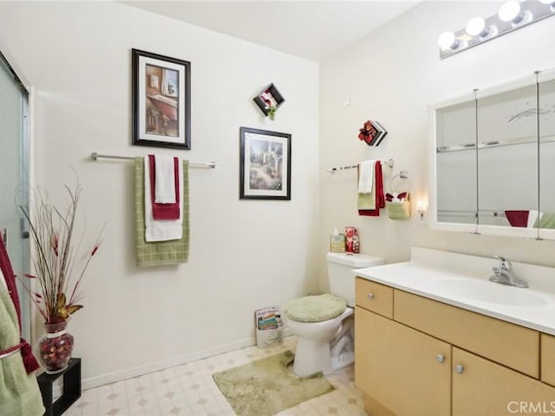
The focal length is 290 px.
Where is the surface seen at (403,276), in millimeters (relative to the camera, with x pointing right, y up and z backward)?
(659, -360, -1500)

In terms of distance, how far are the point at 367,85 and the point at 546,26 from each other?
3.54ft

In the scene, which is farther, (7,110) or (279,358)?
(279,358)

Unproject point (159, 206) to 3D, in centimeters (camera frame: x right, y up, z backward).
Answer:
(-78, 1, -197)

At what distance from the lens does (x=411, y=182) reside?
188 cm

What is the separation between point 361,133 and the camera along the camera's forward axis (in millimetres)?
2173

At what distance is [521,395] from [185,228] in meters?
1.92

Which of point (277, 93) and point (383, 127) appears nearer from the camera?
point (383, 127)

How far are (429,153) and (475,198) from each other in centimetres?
35

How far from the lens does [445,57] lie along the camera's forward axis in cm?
169

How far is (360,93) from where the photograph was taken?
2.29 metres

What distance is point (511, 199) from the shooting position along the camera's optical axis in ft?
4.52

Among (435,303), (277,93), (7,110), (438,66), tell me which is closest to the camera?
(435,303)

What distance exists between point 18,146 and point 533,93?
2532mm

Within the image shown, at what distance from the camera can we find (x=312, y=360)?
193 cm

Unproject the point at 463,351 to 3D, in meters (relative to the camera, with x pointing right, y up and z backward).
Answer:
(0.72, -0.55, -1.09)

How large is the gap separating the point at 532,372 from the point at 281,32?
2424mm

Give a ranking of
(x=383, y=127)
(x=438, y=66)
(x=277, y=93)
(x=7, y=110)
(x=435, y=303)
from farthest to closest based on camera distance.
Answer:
(x=277, y=93) > (x=383, y=127) > (x=438, y=66) > (x=7, y=110) > (x=435, y=303)

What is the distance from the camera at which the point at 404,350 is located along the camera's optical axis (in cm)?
132

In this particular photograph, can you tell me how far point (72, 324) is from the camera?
1850 mm

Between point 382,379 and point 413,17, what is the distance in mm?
2180

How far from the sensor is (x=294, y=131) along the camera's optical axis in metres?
2.63

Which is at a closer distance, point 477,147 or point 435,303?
point 435,303
